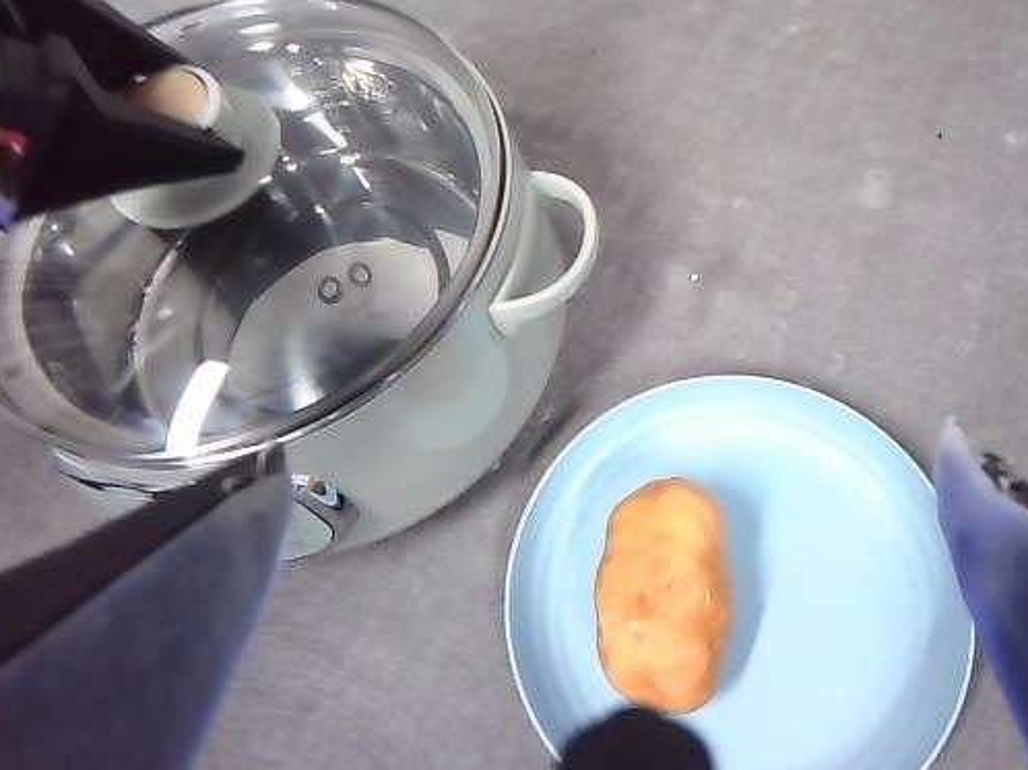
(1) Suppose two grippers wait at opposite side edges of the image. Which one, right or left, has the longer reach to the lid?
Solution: right
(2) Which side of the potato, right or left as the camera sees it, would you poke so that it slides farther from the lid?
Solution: left
